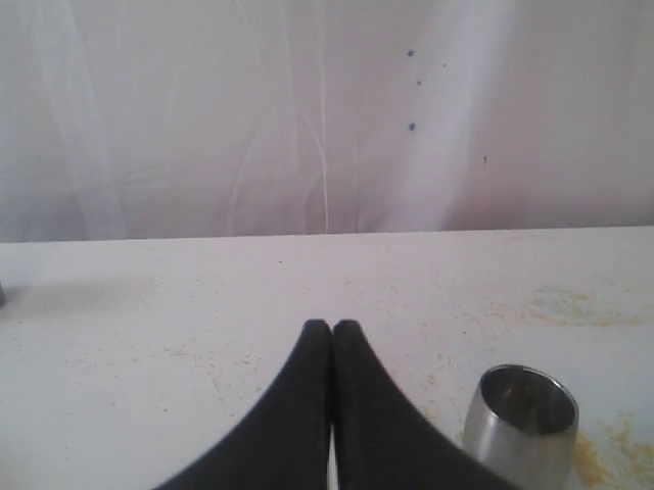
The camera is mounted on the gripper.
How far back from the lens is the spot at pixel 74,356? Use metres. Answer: 0.501 metres
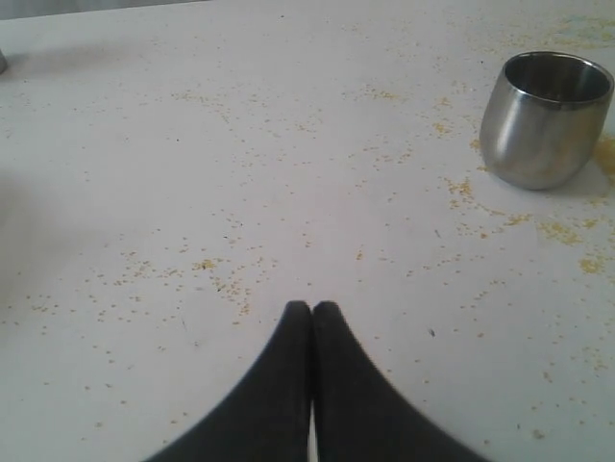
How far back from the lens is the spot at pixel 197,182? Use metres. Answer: 0.370 metres
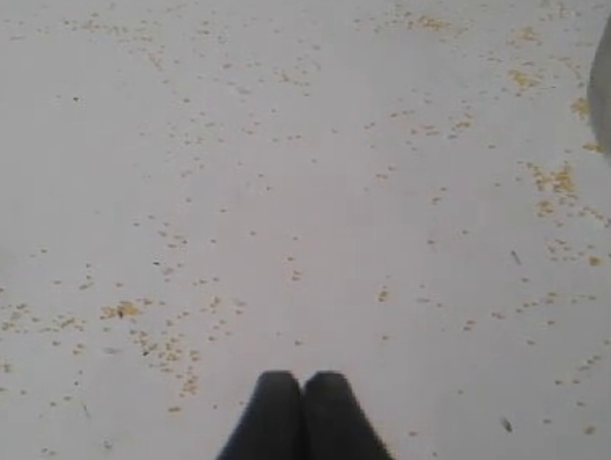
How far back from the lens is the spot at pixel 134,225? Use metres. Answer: 0.340 metres
